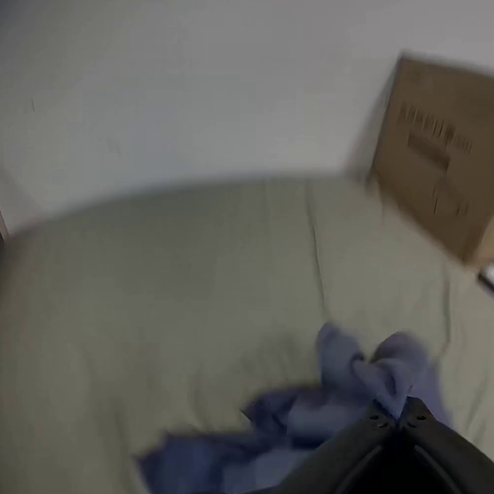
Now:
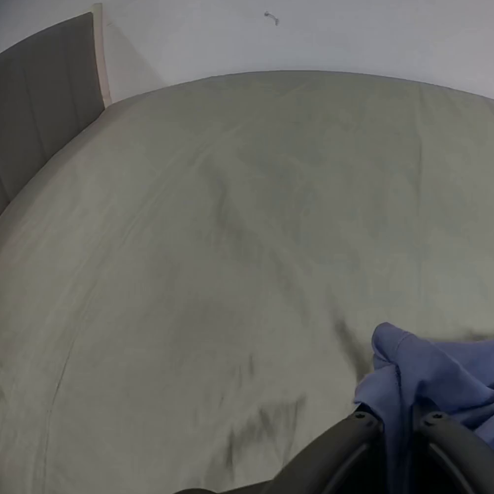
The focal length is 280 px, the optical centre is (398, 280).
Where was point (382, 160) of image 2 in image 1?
[172, 324]
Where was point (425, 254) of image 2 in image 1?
[189, 409]
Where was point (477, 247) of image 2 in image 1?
[222, 395]
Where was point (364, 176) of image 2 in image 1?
[159, 346]
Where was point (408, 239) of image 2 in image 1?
[180, 399]
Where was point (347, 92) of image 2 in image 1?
[168, 223]
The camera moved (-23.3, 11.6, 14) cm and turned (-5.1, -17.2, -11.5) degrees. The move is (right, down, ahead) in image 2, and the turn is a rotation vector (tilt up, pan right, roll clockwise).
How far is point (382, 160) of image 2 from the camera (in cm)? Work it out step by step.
In image 1: (172, 324)
Lens distortion: too large to triangulate
Estimated depth ≈ 31.5 cm
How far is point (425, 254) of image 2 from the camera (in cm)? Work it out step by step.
In image 1: (189, 409)
Lens distortion: too large to triangulate
Estimated depth ≈ 22.8 cm
